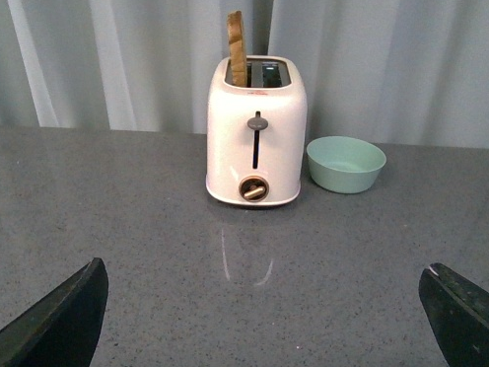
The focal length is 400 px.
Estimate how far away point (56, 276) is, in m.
0.442
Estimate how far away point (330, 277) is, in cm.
44.4
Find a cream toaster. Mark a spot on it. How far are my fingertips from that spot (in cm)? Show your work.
Where the fingertips would meet: pixel (260, 275), depth ≈ 10.2 cm
Cream toaster: pixel (257, 121), depth ≈ 45.2 cm
Forward = object depth - fingertip depth = 45.2 - 10.2 = 35.0 cm
Right of the fingertips ≈ 2.8 cm
Down from the fingertips ≈ -10.2 cm
Straight-line distance = √(forward² + right² + down²) = √(35.0² + 2.8² + (-10.2)²) = 36.6 cm
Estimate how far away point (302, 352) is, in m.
0.360
